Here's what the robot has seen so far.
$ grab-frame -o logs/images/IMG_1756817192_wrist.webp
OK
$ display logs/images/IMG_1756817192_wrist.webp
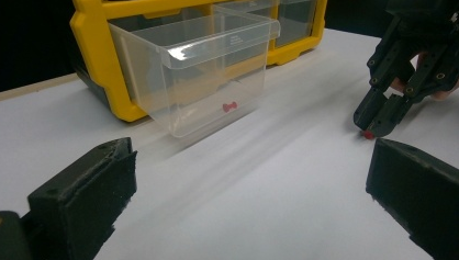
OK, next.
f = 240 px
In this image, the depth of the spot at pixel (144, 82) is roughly 207mm.
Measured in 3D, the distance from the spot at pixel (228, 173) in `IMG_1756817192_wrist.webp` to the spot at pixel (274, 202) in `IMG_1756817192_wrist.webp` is 47mm.
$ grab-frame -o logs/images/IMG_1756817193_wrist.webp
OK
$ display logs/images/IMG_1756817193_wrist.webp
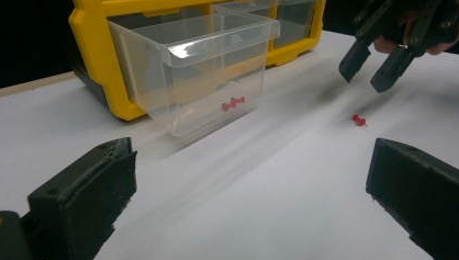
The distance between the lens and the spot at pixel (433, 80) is 356mm.
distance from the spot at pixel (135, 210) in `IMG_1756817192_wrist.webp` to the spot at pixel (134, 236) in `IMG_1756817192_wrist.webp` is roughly 22mm
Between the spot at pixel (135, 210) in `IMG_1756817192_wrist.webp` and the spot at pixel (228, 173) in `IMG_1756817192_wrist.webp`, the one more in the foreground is the spot at pixel (135, 210) in `IMG_1756817192_wrist.webp`.
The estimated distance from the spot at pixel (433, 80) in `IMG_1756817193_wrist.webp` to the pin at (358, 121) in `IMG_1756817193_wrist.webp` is 199mm.
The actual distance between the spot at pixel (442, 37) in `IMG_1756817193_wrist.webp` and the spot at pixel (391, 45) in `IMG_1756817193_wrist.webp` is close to 72mm.
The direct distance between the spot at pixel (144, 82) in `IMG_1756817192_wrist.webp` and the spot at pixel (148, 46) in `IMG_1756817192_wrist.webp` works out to 45mm.
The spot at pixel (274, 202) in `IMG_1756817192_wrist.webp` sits 184mm from the camera.
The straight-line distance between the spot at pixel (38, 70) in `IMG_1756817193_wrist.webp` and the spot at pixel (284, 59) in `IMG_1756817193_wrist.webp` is 393mm.
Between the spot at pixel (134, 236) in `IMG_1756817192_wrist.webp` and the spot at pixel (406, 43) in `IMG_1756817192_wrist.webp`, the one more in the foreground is the spot at pixel (134, 236) in `IMG_1756817192_wrist.webp`.
